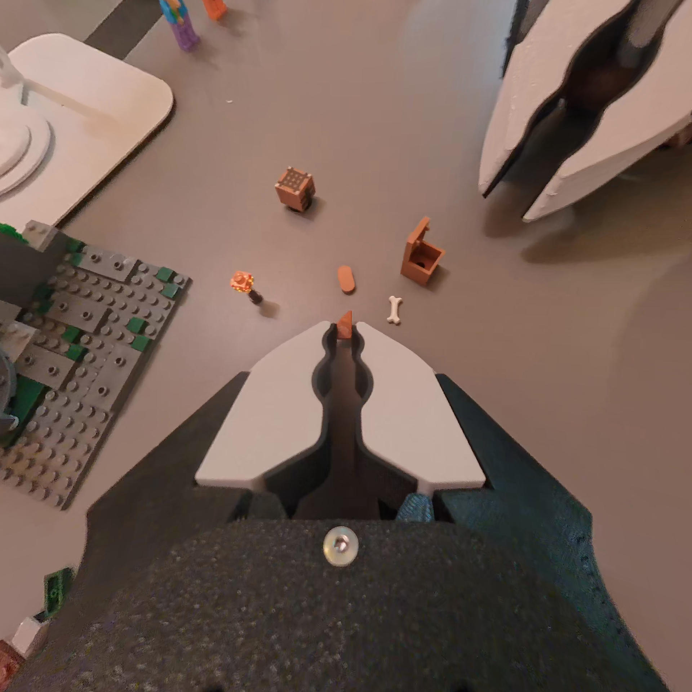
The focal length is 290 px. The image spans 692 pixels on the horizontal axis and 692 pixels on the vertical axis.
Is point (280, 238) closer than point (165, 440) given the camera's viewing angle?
No

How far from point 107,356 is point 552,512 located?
0.198 meters

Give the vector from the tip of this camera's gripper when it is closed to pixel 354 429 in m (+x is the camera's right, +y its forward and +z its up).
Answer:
(0.005, -0.001, -0.050)

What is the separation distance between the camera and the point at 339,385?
0.482ft

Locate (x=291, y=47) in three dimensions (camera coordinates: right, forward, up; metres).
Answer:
(-0.041, 0.219, 0.225)

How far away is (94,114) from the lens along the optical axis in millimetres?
208

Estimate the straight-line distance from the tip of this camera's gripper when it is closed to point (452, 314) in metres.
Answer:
0.058

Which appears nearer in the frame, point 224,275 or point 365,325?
point 365,325

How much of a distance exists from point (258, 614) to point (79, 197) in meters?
0.254

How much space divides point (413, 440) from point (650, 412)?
0.136 metres

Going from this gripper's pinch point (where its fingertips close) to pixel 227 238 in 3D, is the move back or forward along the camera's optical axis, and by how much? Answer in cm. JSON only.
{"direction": "forward", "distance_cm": 3.2}

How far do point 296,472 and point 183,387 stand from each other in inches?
4.44

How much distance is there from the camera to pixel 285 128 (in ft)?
0.646

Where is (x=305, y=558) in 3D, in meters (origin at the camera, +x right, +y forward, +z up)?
(-0.007, 0.047, -0.035)

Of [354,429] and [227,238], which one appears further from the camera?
[227,238]

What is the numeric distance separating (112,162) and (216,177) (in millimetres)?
73

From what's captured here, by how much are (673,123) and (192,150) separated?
0.809 ft

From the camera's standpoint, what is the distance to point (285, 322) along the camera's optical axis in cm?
15.8

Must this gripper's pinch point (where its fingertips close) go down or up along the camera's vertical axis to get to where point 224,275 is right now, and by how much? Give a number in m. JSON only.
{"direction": "up", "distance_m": 0.032}

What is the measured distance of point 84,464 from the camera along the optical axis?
0.141 m

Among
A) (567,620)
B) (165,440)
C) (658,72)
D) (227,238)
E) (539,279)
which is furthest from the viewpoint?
(227,238)

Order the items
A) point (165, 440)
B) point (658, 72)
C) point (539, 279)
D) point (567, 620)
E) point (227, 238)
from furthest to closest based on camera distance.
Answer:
point (227, 238), point (539, 279), point (658, 72), point (165, 440), point (567, 620)

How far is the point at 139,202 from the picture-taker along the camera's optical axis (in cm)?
18.8

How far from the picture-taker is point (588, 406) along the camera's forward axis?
13.5 cm

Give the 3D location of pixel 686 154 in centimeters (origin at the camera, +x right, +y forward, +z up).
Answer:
(19.8, 16.8, 11.1)

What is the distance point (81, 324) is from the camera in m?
0.158

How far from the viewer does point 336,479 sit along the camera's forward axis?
0.135 meters
